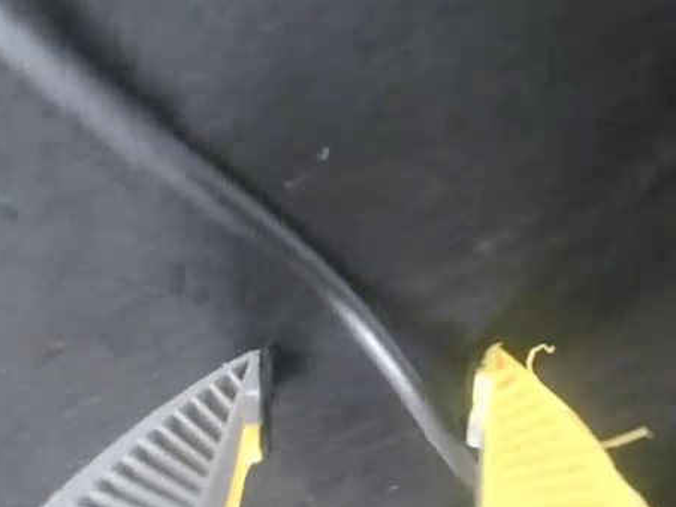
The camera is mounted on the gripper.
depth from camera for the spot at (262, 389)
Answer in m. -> I'd estimate 0.110 m.
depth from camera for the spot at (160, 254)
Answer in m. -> I'd estimate 0.104 m.
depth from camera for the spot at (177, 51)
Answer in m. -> I'd estimate 0.086 m.
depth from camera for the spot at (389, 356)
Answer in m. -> I'd estimate 0.116 m.
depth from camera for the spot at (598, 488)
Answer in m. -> I'd estimate 0.088 m.
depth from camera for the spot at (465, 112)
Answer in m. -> I'd estimate 0.092 m.
